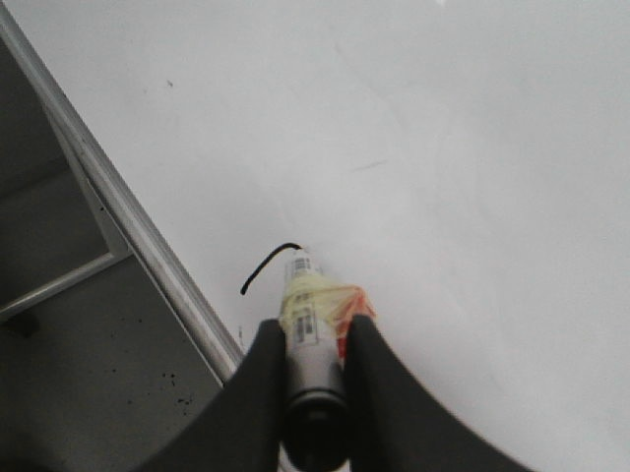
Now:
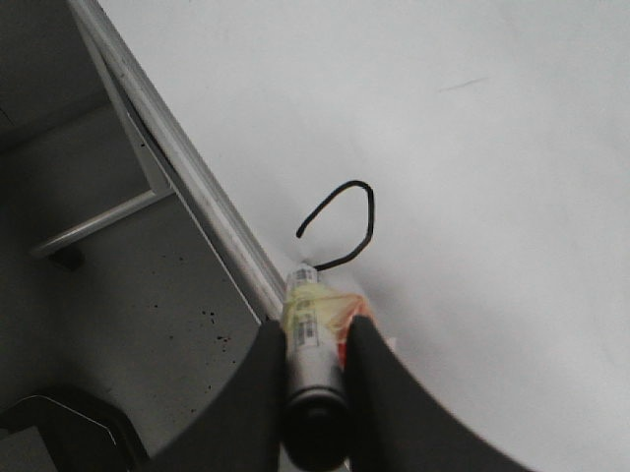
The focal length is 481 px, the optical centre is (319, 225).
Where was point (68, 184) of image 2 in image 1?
[25, 248]
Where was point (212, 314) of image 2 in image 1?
[172, 376]
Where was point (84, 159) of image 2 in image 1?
[42, 223]
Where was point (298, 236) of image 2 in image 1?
[242, 293]
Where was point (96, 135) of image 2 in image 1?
[56, 198]
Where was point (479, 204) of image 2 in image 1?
[387, 260]
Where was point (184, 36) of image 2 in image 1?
[139, 121]
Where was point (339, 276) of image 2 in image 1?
hidden
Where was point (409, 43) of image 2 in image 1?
[325, 132]
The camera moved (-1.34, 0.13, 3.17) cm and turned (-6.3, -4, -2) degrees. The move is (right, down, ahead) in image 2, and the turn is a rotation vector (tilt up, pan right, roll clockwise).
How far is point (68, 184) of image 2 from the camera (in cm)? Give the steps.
Match in image 1: (25, 248)
Lens distortion: small
With the camera's turn undone = (25, 248) rotated by (6.3, 4, 2) degrees = (69, 186)
Parallax in y = 186 − 184 = 2 px, too small to triangulate
Depth by eye ≈ 117.4 cm
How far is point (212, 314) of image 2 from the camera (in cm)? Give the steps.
Match in image 1: (172, 376)
Lens distortion: small
With the camera's turn undone = (172, 376) rotated by (6.3, 4, 2) degrees = (207, 313)
Parallax in x = 207 − 212 = -5 px, too small to triangulate
Depth by eye ≈ 110.4 cm
